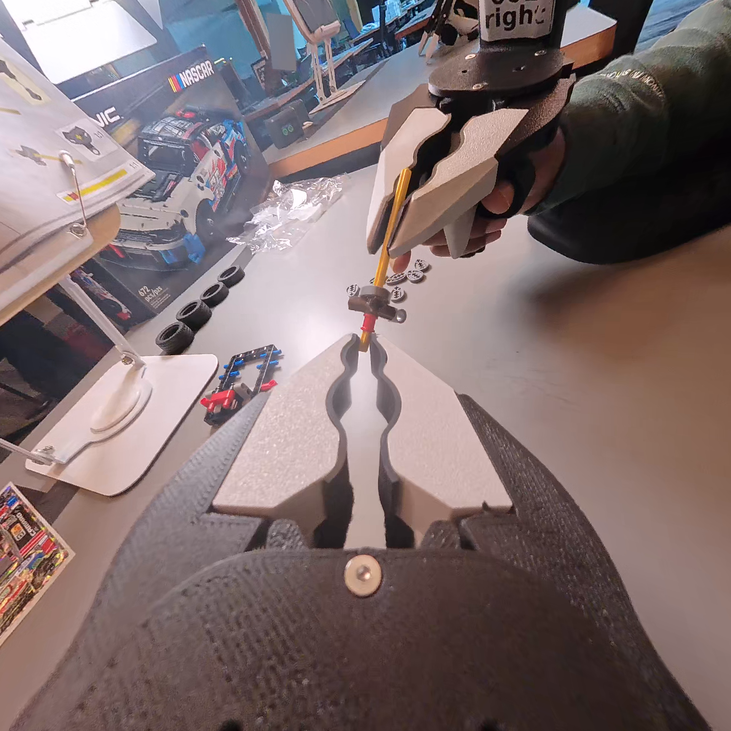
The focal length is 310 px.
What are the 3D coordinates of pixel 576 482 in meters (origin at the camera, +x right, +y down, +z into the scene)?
(0.112, 0.062, 0.162)

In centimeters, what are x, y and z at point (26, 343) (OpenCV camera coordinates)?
(-149.7, -9.7, 135.6)

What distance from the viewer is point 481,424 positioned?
0.085 m

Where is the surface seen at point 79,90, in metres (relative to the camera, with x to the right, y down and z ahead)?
(-0.423, -0.407, 0.454)

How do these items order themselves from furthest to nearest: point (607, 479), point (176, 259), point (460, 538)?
point (176, 259) → point (607, 479) → point (460, 538)

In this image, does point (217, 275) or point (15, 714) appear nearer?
point (15, 714)

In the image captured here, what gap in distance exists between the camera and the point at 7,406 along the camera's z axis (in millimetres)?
1983

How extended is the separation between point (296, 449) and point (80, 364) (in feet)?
6.764

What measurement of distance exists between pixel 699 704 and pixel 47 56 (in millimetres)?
863

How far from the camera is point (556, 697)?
3.9 cm

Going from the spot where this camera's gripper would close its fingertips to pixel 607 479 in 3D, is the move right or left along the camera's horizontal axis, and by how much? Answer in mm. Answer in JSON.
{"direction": "right", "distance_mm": 125}

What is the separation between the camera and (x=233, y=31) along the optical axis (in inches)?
100.14

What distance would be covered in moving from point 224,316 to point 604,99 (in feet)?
1.444

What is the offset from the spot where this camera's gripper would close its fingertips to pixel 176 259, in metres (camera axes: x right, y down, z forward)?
(-0.330, -0.171, 0.382)

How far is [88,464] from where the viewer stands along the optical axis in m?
0.317

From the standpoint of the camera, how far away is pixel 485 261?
307 mm

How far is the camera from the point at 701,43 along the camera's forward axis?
0.207 meters

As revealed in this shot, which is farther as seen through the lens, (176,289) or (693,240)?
(176,289)

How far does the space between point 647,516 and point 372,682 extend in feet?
0.558

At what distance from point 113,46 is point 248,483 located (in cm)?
75.2

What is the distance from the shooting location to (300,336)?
1.110 ft

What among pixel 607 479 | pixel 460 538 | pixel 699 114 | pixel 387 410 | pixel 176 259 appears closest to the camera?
pixel 460 538

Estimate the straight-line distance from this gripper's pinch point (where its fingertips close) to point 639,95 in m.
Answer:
0.254

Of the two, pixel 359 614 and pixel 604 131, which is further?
pixel 604 131

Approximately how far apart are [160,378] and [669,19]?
141.39 inches

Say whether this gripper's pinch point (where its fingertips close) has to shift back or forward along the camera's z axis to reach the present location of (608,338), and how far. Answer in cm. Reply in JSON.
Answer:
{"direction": "forward", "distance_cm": 5.5}

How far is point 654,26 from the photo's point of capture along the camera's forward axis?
197.8cm
